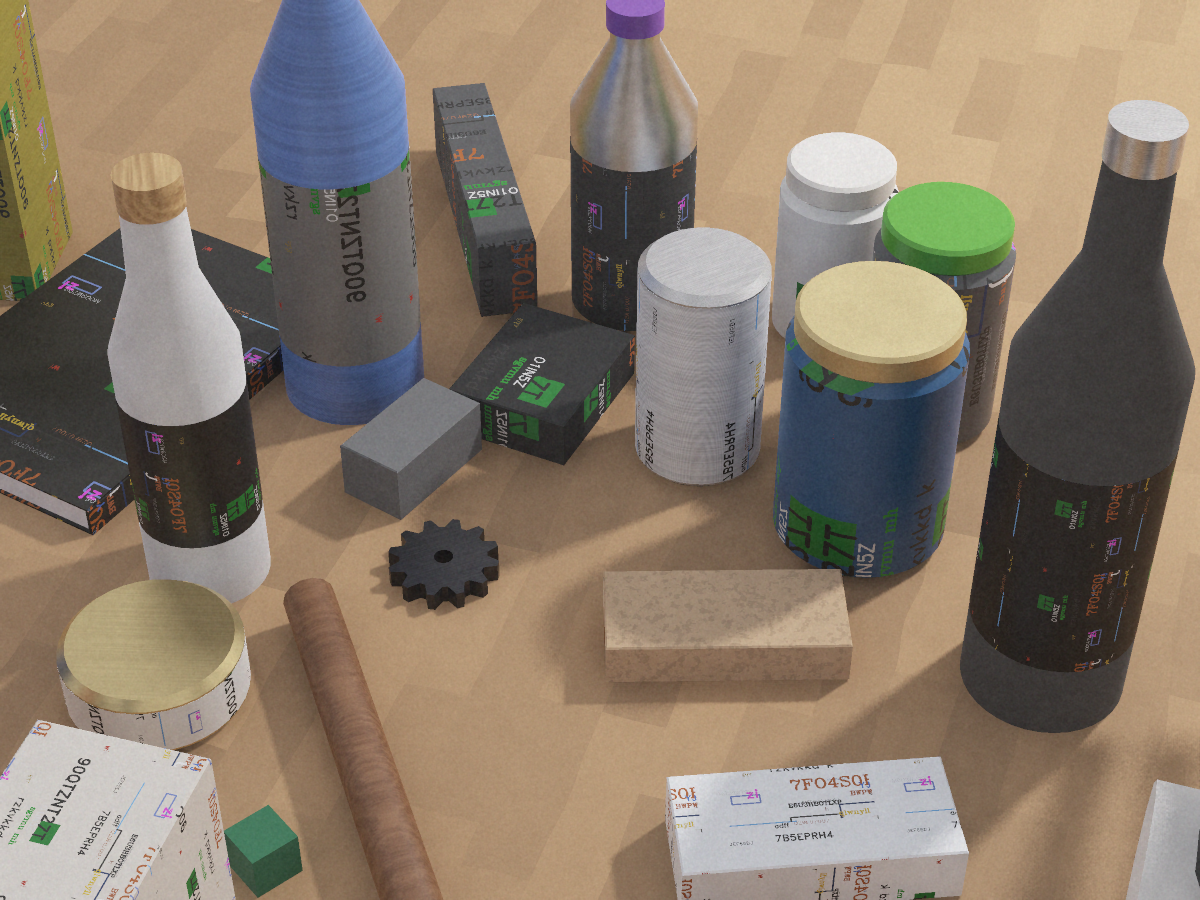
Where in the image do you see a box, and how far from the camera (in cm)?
(547, 381), 112.4 cm

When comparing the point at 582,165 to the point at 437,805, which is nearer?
the point at 437,805

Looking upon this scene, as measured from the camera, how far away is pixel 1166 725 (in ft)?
3.20

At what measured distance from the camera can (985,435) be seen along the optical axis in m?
1.13

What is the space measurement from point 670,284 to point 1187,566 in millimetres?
294

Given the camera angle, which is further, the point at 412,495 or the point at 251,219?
the point at 251,219

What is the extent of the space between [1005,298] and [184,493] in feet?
1.37

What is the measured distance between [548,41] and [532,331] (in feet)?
1.20

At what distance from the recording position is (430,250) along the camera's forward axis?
1264 millimetres

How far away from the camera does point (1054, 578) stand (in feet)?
2.99

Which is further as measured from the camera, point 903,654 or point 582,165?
point 582,165

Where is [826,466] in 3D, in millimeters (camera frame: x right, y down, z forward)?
(107, 8, 1004)

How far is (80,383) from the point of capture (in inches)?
44.87

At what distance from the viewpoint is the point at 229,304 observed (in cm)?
119.4

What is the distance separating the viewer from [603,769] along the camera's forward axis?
3.132 ft

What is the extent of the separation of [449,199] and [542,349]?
0.19 meters

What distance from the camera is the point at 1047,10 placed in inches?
58.58

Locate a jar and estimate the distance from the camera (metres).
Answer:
(869,418), 0.977 metres

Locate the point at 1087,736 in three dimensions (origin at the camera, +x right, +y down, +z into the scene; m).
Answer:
(0.222, 0.131, 0.970)
